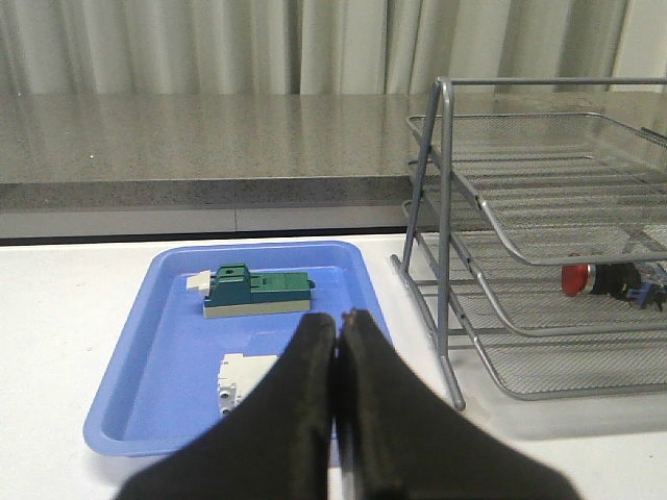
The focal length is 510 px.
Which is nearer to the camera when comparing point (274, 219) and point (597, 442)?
point (597, 442)

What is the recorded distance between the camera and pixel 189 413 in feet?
1.47

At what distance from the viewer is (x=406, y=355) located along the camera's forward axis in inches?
20.85

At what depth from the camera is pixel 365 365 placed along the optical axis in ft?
0.30

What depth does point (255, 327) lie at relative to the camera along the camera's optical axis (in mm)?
560

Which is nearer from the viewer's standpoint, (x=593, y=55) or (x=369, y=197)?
(x=369, y=197)

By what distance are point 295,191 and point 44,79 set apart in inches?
32.37

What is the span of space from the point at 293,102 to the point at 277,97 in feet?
0.25

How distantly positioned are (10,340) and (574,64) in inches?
51.68

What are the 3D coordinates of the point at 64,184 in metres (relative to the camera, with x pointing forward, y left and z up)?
(0.701, 0.368, 0.057)

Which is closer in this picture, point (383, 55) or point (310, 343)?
point (310, 343)

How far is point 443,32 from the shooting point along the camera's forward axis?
1.24 metres

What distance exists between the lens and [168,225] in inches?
29.50

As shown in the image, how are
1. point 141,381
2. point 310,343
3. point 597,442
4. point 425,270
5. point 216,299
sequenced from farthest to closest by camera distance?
1. point 425,270
2. point 216,299
3. point 141,381
4. point 597,442
5. point 310,343

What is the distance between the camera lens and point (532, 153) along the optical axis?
0.64m

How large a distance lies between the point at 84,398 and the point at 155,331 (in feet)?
0.32

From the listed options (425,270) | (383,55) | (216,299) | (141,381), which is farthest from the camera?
(383,55)

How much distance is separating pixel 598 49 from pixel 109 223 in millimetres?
1195

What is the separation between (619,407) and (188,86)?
3.683 feet

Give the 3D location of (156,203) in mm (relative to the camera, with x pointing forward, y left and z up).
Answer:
(728, 252, 33)

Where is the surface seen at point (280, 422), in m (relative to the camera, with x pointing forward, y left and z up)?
(0.074, 0.008, -0.028)

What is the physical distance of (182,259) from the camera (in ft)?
2.15

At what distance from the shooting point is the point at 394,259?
69.2 cm
